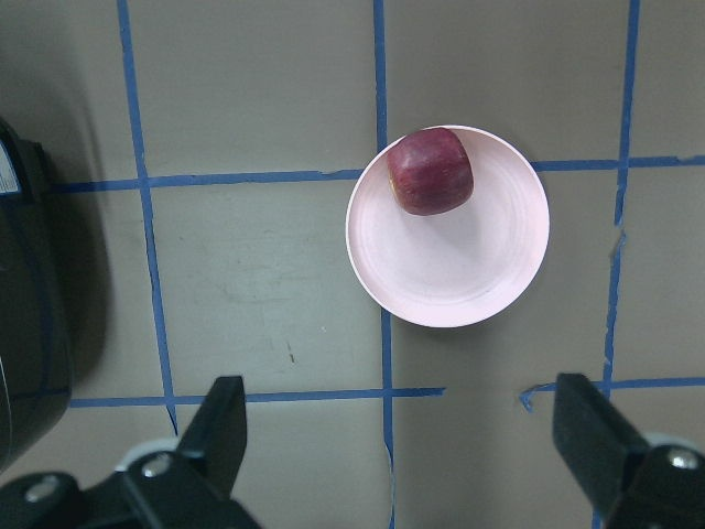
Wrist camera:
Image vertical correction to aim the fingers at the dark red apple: up
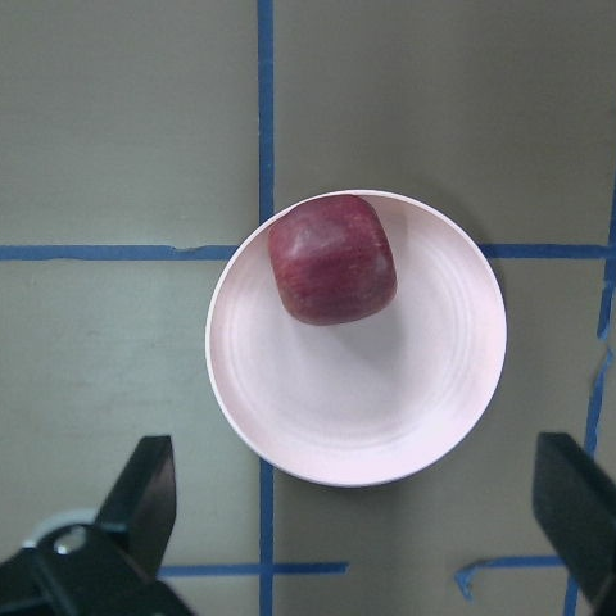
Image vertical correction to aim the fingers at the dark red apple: up
